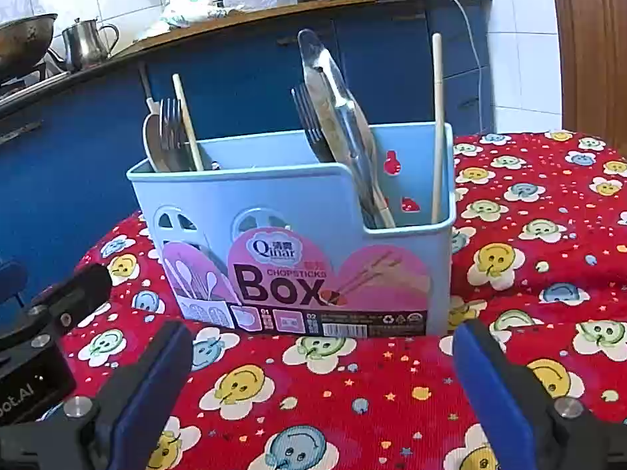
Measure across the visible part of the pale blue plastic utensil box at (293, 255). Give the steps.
Real span ~ 12.5 cm
Edge pixels: (288, 131), (297, 332)
Span in the image = sqrt((297 - 288)**2 + (332 - 131)**2) = 201 px
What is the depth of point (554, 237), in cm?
26.2
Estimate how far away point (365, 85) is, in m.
1.008
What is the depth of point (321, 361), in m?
0.218
